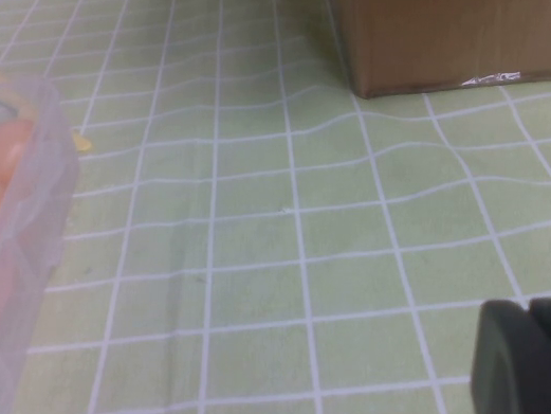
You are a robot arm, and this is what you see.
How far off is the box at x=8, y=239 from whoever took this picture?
~0.288 metres
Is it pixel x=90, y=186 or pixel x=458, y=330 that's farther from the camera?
Pixel x=90, y=186
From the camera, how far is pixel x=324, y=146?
~0.391 metres
